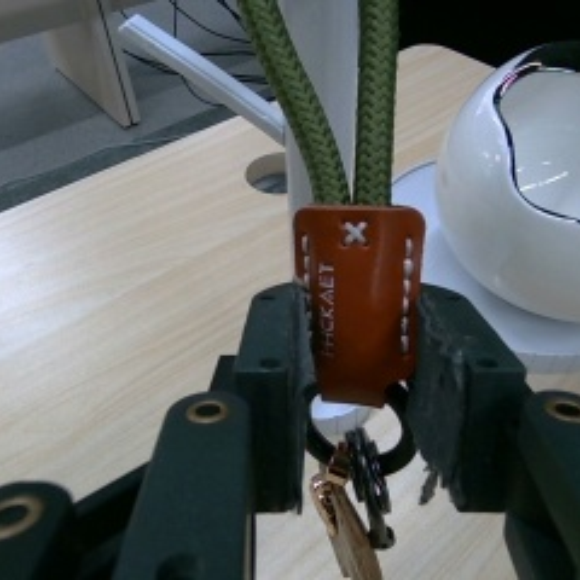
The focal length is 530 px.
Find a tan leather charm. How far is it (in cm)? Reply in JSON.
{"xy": [358, 242], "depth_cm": 8.8}
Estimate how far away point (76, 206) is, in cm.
36.5
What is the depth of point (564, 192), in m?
0.294
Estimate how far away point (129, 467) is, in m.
0.234
